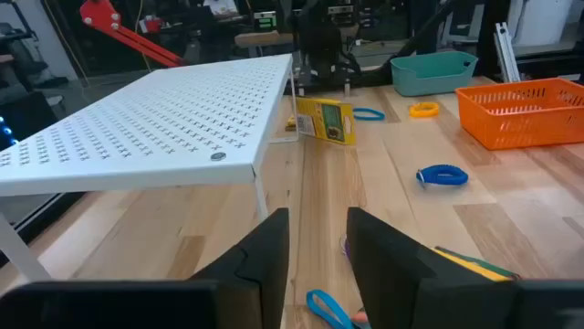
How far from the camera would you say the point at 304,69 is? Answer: About 720 millimetres
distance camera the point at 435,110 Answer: About 517 millimetres
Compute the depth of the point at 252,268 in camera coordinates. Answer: About 62 millimetres
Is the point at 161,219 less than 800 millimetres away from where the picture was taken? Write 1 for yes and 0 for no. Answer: 1
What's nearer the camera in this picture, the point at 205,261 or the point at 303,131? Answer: The point at 205,261
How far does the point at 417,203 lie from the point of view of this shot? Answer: About 325 millimetres
